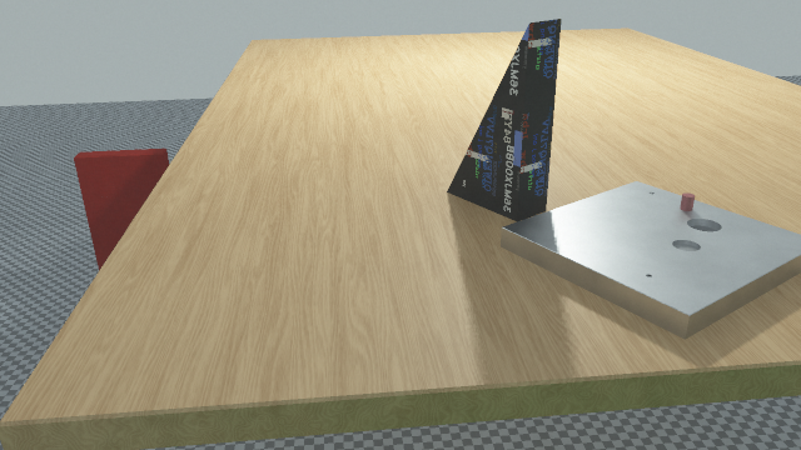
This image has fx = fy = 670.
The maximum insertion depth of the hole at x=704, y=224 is 0.7 cm.
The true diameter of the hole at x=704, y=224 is 2.9 cm.
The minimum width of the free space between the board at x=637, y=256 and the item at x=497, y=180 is 3.1 cm.
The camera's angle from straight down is 66°.
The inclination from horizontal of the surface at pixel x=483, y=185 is 90°.
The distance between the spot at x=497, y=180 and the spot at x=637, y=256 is 17.2 cm.
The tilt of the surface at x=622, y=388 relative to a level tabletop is 90°.
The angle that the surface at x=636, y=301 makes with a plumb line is 0°.
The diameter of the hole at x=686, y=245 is 2.2 cm.
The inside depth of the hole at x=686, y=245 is 0.4 cm.
